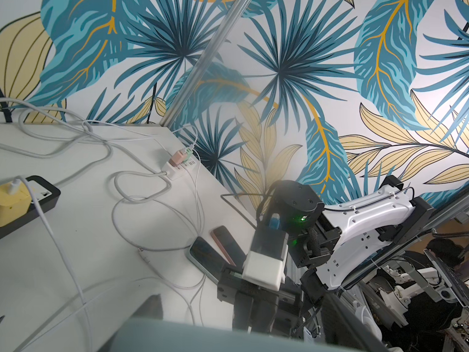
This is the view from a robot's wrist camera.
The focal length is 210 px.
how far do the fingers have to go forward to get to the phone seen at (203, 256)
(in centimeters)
32.0 cm.
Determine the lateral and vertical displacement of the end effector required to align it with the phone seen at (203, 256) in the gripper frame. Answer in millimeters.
Left by 93 mm / down by 290 mm.
